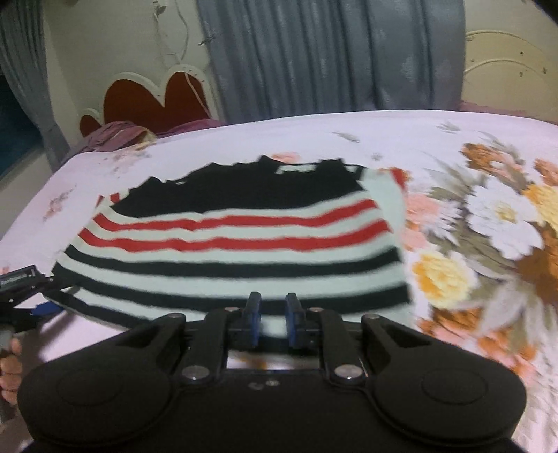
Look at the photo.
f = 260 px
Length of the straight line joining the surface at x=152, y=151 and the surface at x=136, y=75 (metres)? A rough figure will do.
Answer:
It's about 1.53 metres.
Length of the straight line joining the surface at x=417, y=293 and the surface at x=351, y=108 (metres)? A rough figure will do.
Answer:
It's about 1.57 metres.
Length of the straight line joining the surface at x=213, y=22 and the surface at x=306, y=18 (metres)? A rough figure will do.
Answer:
It's about 0.57 metres.
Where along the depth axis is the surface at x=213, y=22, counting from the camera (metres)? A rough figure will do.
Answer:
I'd estimate 1.14 metres.
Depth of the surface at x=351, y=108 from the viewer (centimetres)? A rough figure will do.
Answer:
145 centimetres from the camera.
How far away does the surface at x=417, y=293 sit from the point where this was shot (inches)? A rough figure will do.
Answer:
About 8 inches from the camera.
